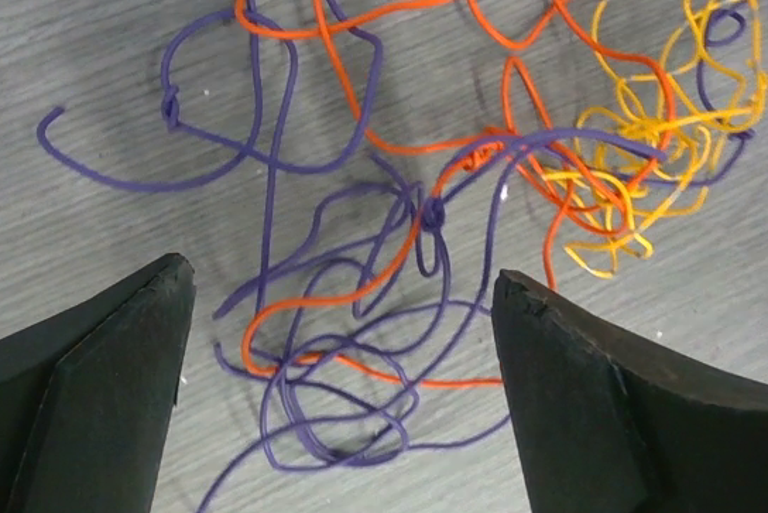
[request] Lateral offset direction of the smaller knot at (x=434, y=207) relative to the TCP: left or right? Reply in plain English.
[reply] Relative to my fingers, the smaller knot at (x=434, y=207) is on my right.
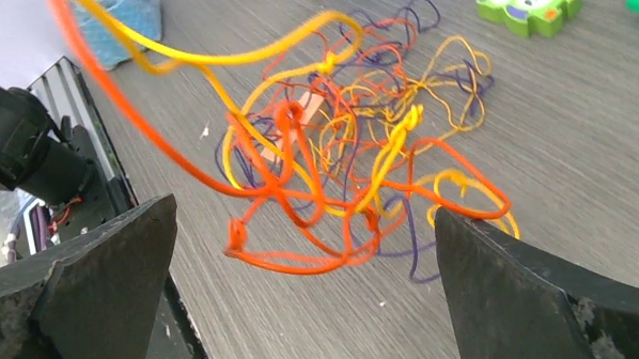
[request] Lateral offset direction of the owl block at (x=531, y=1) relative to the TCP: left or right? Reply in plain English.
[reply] Relative to my fingers, the owl block at (x=531, y=1) is on my right.
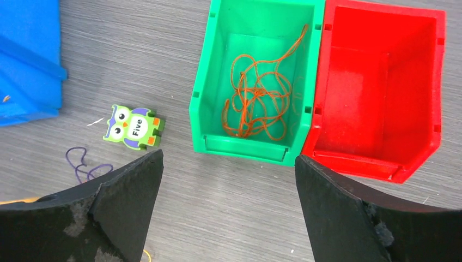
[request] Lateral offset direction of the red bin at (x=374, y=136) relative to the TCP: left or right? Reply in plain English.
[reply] Relative to my fingers, the red bin at (x=374, y=136) is on my right.
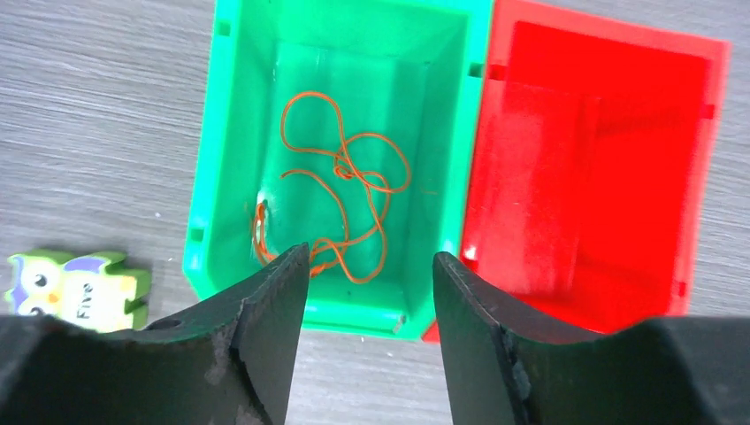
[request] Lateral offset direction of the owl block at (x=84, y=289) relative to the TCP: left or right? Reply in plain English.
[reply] Relative to my fingers, the owl block at (x=84, y=289) is on my left.
